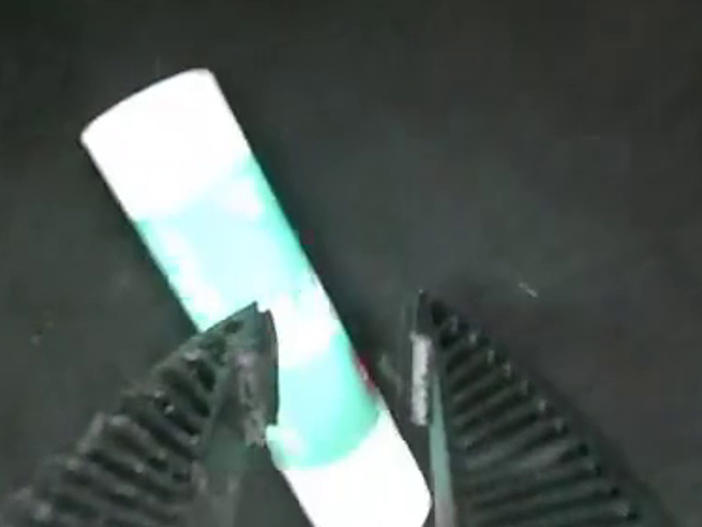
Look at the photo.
the glue stick at [230, 251] camera range ... 13 cm
point [143, 215] camera range ... 13 cm
point [258, 300] camera range ... 14 cm
point [143, 443] camera range ... 10 cm
point [510, 462] camera range ... 10 cm
point [655, 445] camera range ... 17 cm
